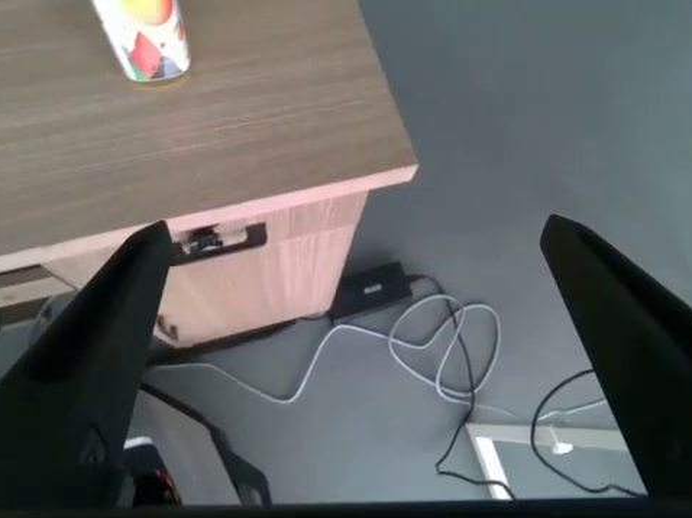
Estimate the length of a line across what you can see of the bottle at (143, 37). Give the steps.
Physical span ≈ 6.2 cm
Edge pixels: (110, 44), (184, 29)
Span in pixels = √((184 − 110)² + (44 − 29)²) = 76 px
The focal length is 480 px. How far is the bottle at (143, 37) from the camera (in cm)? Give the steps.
Distance from the camera = focal length × physical span ÷ span in pixels = 480 × 6.2 ÷ 76 = 39.2 cm
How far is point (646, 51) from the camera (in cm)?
148.7
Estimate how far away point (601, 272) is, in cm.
10.1
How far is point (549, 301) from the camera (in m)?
1.178
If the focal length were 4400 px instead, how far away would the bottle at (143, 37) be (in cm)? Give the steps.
Distance from the camera = focal length × physical span ÷ span in pixels = 4400 × 6.2 ÷ 76 = 358.9 cm
